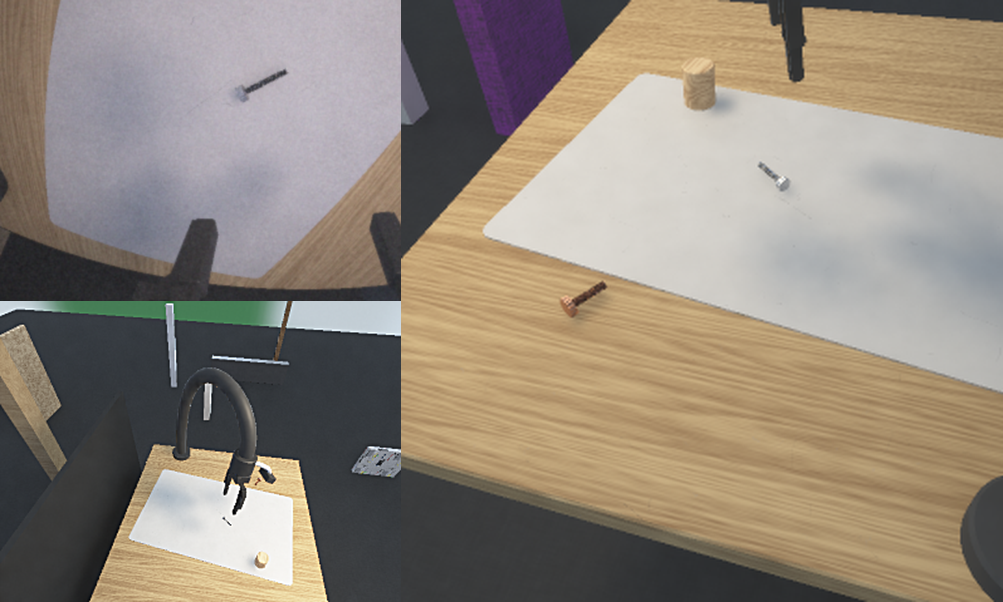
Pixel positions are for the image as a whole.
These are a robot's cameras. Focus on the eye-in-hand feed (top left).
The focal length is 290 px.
Prompt: Which lies at the greater depth: the surface at x=81, y=169 or the surface at x=195, y=9?
Response: surface at x=81, y=169

Prompt: What distance separates the surface at x=81, y=169 from the bolt seen at x=257, y=84 (centimetres)?
Response: 23

Prompt: So how far away from us is the surface at x=256, y=285 in this picture (centimetres)?
Response: 51

Prompt: what is distance of the bolt seen at x=257, y=84 to the camera
Report lengths in centimetres.
Response: 23

